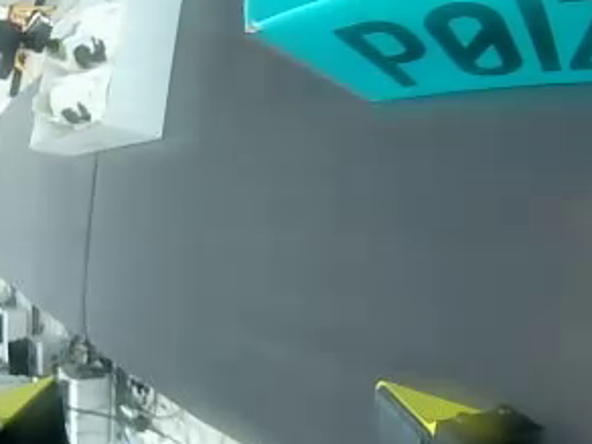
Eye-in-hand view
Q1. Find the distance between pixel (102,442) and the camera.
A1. Approximately 189.0 cm

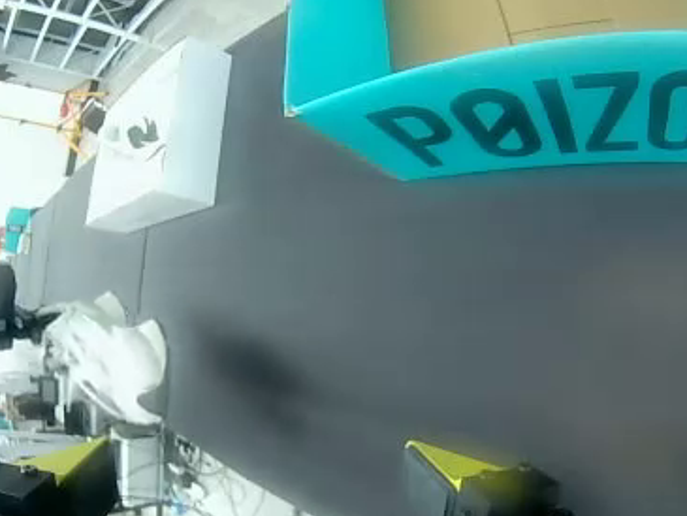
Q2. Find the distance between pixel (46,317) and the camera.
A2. Approximately 40.8 cm

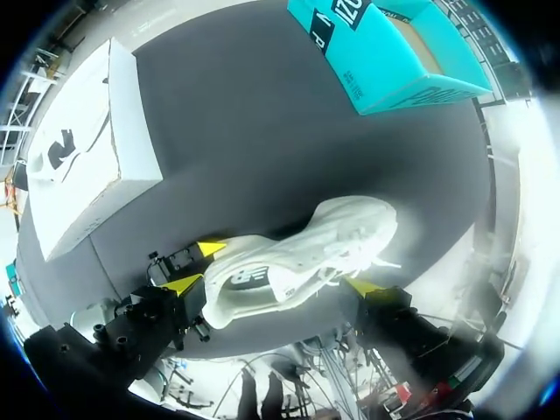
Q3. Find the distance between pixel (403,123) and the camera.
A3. Approximately 25.2 cm

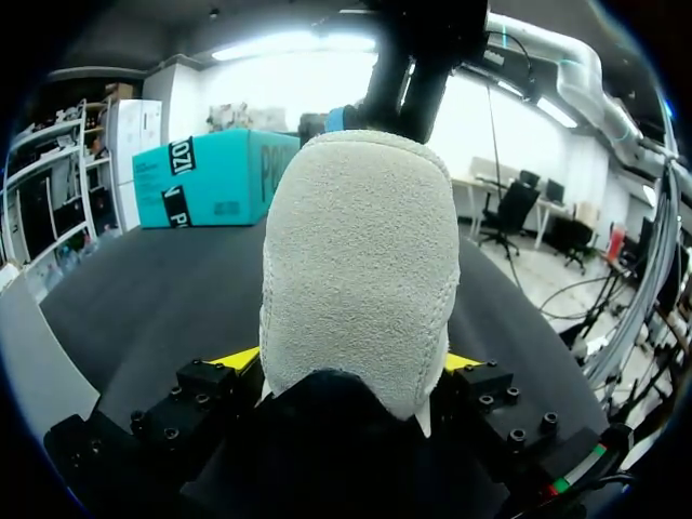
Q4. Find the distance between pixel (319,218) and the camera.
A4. Approximately 6.5 cm

